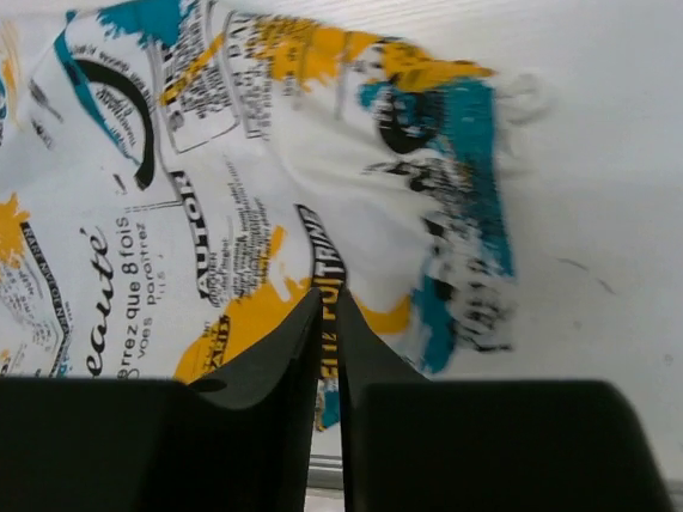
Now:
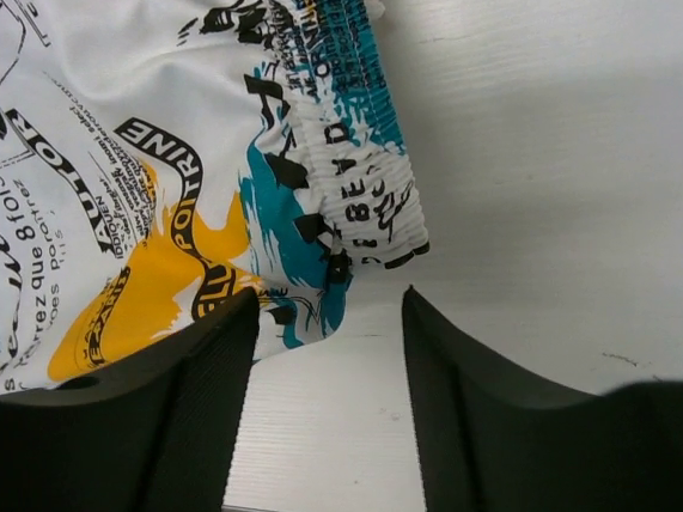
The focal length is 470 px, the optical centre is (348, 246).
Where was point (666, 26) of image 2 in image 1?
out of view
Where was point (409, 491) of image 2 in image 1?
hidden
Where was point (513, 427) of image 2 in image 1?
on the gripper
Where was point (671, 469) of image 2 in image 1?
on the gripper
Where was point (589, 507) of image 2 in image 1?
on the gripper
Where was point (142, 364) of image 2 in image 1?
on the gripper
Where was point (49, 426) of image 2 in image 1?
on the gripper
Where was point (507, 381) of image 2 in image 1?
on the gripper
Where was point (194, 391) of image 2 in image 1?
on the gripper
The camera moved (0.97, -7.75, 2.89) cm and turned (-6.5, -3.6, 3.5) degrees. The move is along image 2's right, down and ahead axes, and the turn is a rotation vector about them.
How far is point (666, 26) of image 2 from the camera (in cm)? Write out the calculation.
In image 1: out of view, so can't triangulate
Depth by eye ≈ 15.1 cm
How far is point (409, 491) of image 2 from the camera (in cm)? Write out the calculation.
In image 1: hidden, so can't triangulate
Depth by eye ≈ 28.8 cm
